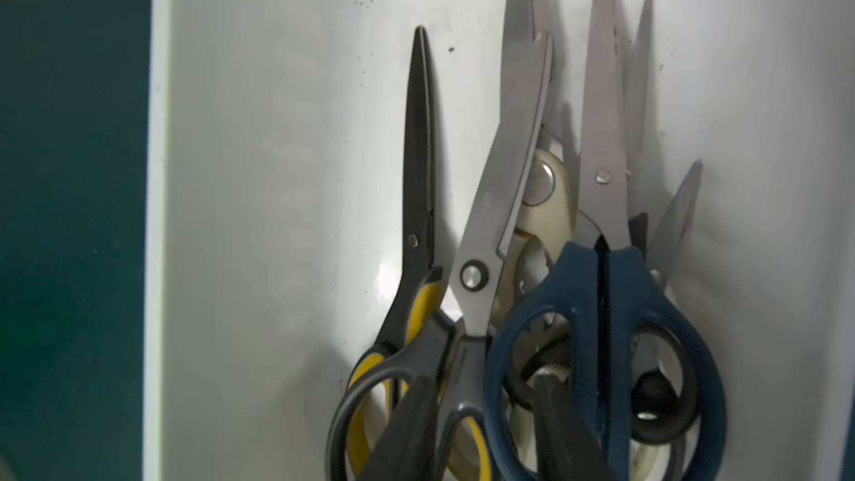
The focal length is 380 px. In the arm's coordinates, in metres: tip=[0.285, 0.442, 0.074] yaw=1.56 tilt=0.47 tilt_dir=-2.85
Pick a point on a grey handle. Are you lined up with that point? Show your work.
Grey handle: pixel (464, 407)
Spot straight below the gripper: (478, 362)
Error right in the image ≈ -0.004 m
Error up in the image ≈ -0.013 m
Image right, in the arm's axes = (cos(yaw), sin(yaw)) = (cos(1.56), sin(1.56)) = (0.011, 1.000)
Image up, in the arm's axes = (-sin(yaw), cos(yaw)) = (-1.000, 0.011)
Move = error right × image right + error up × image up = -0.004 × (0.011, 1.000) + (-0.013) × (-1.000, 0.011) = (0.013, -0.004) m
New position = tip + move = (0.285, 0.442) + (0.013, -0.004) = (0.298, 0.438) m
Distance to move = √(0.013² + (-0.004)²) = 0.014 m
Lined up (within 0.02 m)? 0.014 < 0.02, so yes
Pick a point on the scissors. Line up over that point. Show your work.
Scissors: pixel (508, 140)
Spot straight below the gripper: (478, 362)
Error right in the image ≈ 0.008 m
Error up in the image ≈ 0.068 m
Image right, in the arm's axes = (cos(yaw), sin(yaw)) = (cos(1.56), sin(1.56)) = (0.011, 1.000)
Image up, in the arm's axes = (-sin(yaw), cos(yaw)) = (-1.000, 0.011)
Move = error right × image right + error up × image up = 0.008 × (0.011, 1.000) + 0.068 × (-1.000, 0.011) = (-0.068, 0.009) m
New position = tip + move = (0.285, 0.442) + (-0.068, 0.009) = (0.217, 0.451) m
Distance to move = √((-0.068)² + 0.009²) = 0.069 m
Lined up to begin with (within 0.02 m)? 0.069 ≥ 0.02, so no
